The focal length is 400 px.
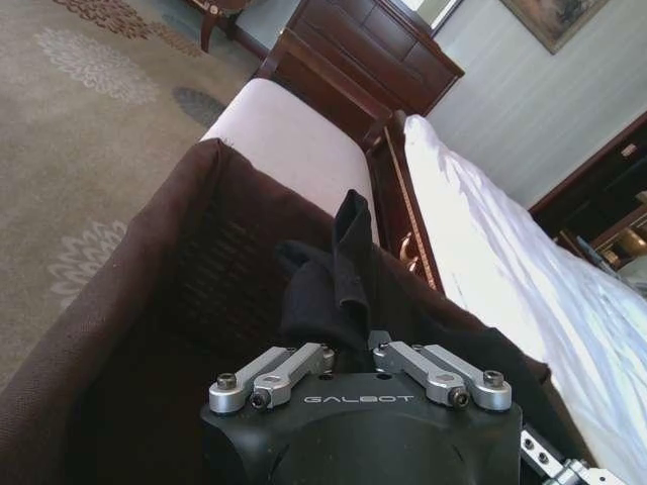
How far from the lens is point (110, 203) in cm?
114.4

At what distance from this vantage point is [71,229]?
0.997 metres

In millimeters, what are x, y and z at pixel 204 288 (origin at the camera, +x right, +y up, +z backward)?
(-109, -36, -360)

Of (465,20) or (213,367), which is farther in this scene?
(465,20)

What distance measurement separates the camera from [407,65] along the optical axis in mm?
2719

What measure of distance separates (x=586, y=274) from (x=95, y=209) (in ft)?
6.052

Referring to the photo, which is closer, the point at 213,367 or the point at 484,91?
the point at 213,367

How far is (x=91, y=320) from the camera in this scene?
157 millimetres

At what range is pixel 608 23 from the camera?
9.733 ft

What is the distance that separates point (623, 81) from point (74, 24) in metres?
3.781

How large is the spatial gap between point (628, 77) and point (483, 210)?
316.9 centimetres

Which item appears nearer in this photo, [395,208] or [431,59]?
[395,208]

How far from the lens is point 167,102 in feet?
5.707

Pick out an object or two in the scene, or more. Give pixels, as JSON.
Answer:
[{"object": "black T-shirt", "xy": [339, 265]}]

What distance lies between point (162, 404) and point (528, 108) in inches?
147.49

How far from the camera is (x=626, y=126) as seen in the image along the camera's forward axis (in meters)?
3.366

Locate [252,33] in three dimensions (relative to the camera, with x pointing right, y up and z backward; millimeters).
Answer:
(-554, 1632, -3019)

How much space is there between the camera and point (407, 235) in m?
1.026
